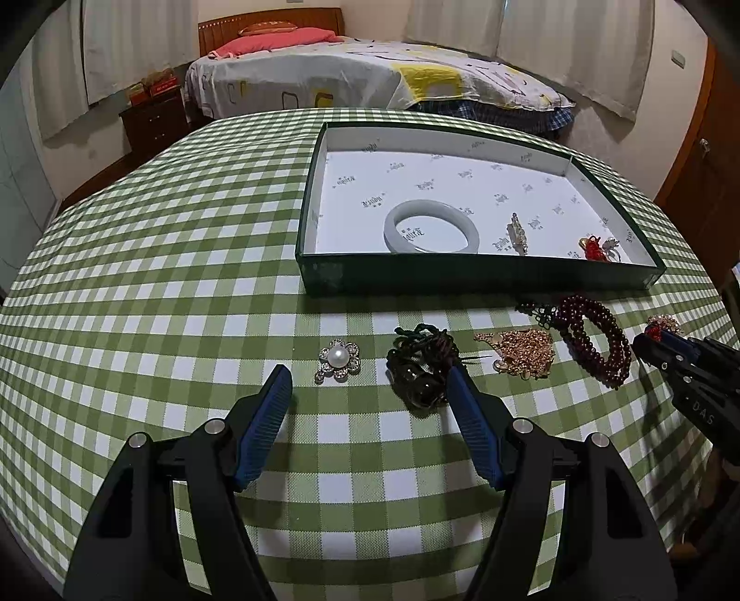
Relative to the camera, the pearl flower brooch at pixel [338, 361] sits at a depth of 13.6 cm.
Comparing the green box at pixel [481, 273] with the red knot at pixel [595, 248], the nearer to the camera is the green box.
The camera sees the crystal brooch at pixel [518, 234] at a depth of 19.8 cm.
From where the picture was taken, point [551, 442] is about 6.4 cm away.
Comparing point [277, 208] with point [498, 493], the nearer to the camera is point [498, 493].
